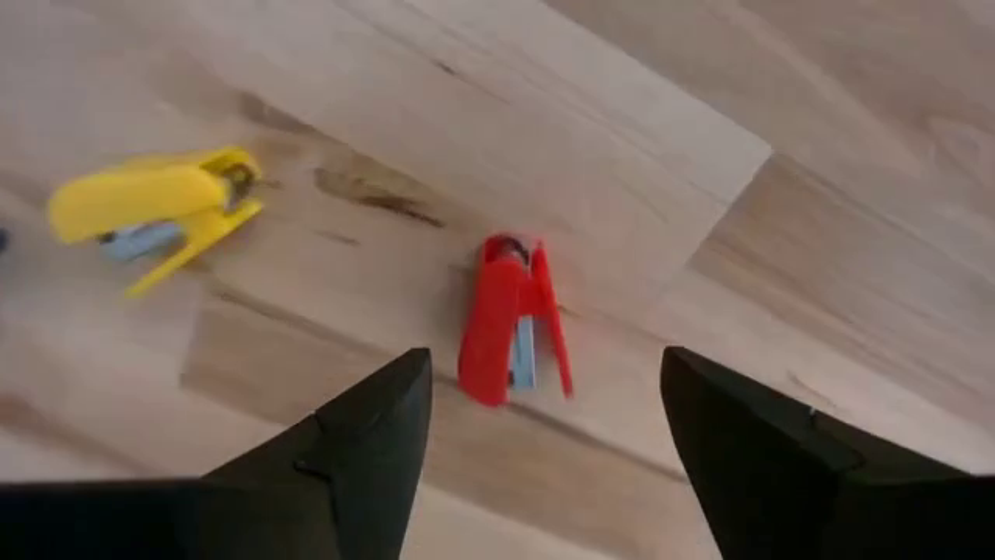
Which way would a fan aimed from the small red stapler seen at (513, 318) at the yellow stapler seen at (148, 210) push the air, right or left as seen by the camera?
left
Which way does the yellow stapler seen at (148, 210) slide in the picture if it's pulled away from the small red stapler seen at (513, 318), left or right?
left
